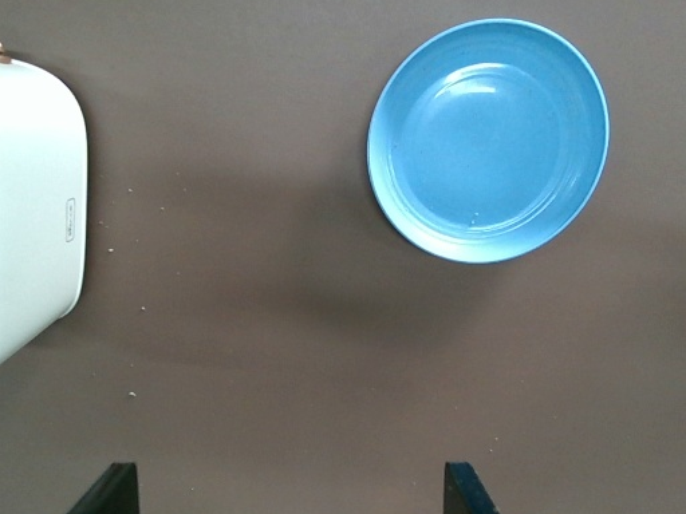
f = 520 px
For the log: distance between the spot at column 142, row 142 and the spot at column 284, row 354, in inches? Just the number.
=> 9.5
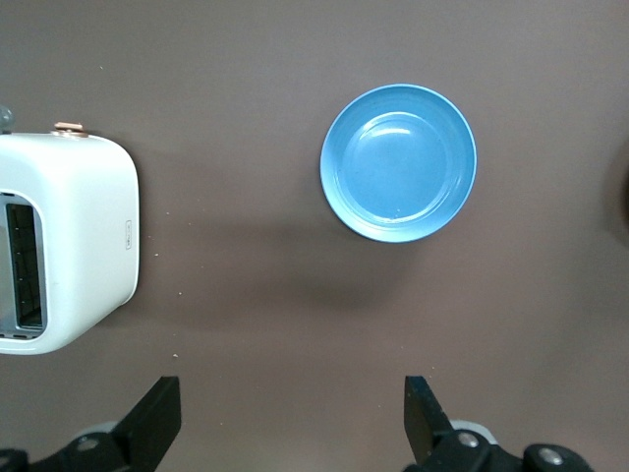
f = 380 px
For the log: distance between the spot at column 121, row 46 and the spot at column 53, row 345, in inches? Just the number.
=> 14.2
